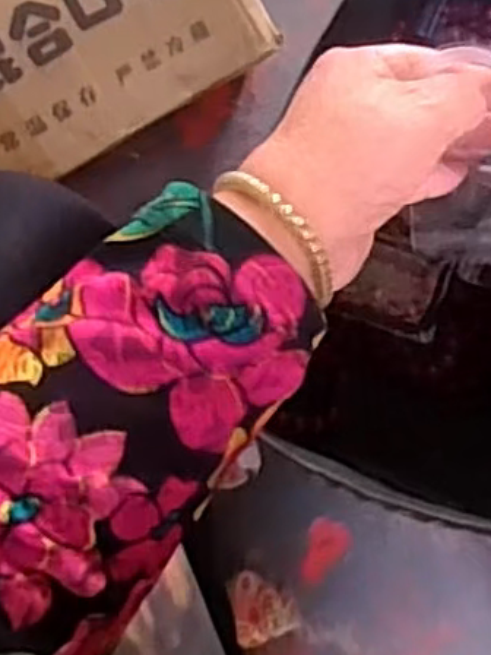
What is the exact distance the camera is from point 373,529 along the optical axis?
2.521 feet

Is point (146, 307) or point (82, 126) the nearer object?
point (146, 307)

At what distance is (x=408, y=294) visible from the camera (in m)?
0.74

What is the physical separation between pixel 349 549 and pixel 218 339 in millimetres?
527

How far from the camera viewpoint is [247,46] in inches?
26.94

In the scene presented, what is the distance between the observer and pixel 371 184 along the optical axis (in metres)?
0.29

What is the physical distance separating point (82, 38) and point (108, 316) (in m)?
0.44

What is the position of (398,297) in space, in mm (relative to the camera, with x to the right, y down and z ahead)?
(124, -25, 742)

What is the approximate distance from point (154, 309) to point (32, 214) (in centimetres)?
9.8

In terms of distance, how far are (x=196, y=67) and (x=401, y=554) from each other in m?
0.42

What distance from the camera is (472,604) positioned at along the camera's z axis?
769mm

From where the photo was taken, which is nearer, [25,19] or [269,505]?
[25,19]

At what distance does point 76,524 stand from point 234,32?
497 mm

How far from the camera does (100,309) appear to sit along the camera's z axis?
0.921ft

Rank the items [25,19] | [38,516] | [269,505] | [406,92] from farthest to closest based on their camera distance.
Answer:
[269,505] → [25,19] → [406,92] → [38,516]

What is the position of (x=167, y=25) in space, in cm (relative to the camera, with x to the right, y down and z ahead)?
(-5.9, -22.6, 66.7)

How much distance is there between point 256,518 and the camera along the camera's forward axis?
76.8 cm

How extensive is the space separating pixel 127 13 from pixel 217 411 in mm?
464

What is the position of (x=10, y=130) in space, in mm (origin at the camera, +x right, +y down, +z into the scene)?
(-169, -142, 657)

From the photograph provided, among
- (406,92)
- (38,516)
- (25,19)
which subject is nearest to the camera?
(38,516)

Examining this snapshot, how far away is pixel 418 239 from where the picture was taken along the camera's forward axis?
0.73m

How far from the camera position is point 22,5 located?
2.123 feet

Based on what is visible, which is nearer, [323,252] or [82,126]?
[323,252]
